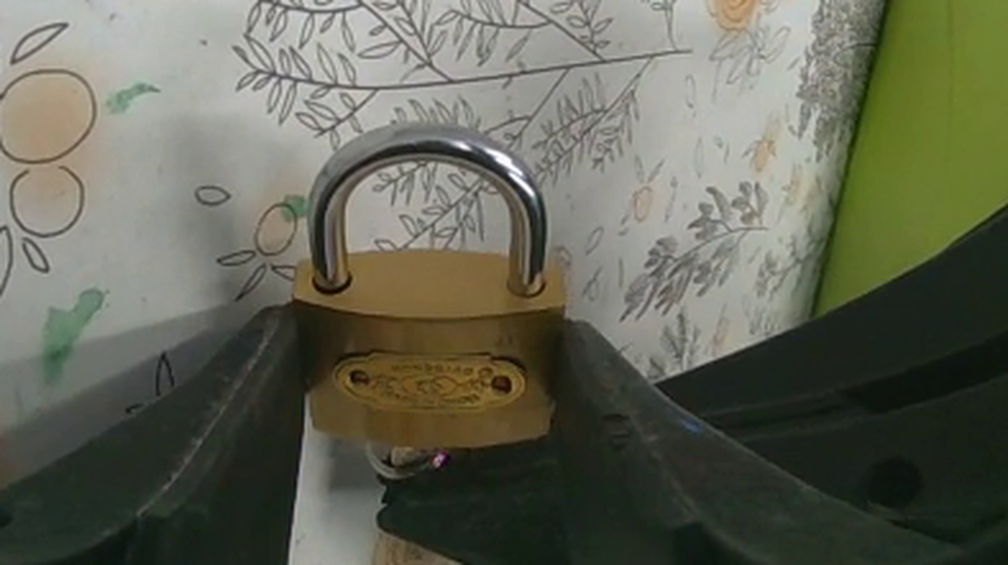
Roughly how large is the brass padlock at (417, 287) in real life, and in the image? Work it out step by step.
True span ≈ 3.7 cm
Edges: (295, 287), (564, 287)
Apparent span = 564 - 295 = 269 px
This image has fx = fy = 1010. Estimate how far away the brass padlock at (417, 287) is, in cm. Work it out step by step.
Distance = focal length × true span / apparent span = 1010 × 3.7 / 269 = 13.9 cm
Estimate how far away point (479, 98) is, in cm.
18.4
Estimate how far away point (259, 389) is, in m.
0.108
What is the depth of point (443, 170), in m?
0.180
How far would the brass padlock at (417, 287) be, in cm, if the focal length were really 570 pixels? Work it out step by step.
Distance = focal length × true span / apparent span = 570 × 3.7 / 269 = 7.8 cm
